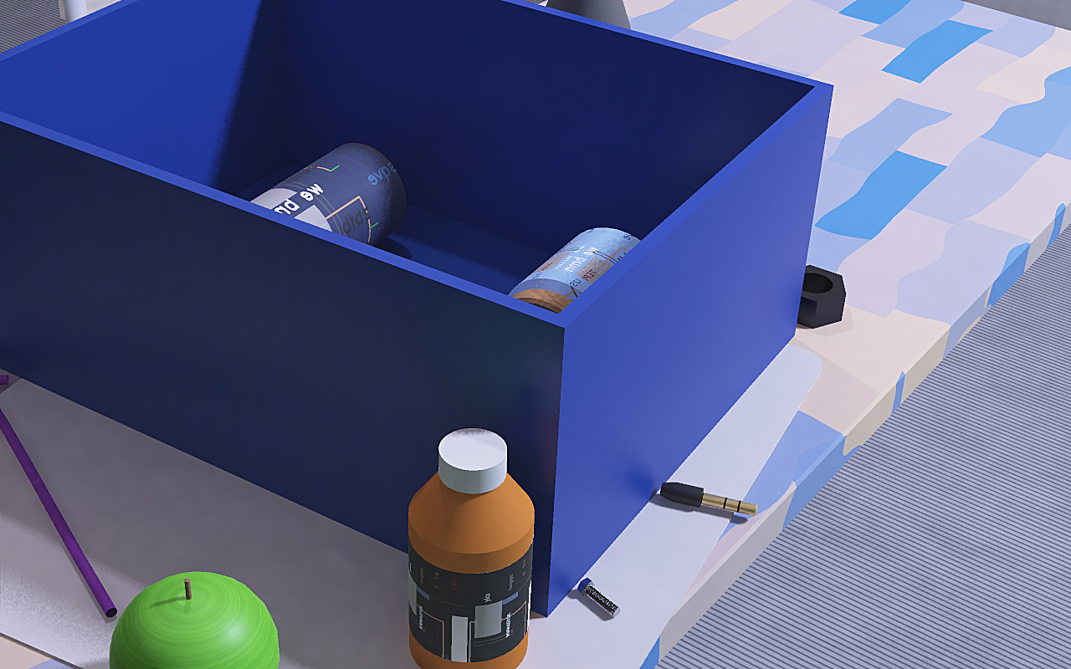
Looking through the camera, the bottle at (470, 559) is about 70.2 centimeters away.
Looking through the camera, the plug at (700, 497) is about 85.3 centimeters away.
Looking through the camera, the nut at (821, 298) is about 100.3 centimeters away.
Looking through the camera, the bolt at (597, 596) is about 79.1 centimeters away.
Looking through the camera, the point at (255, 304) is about 79.0 centimeters away.
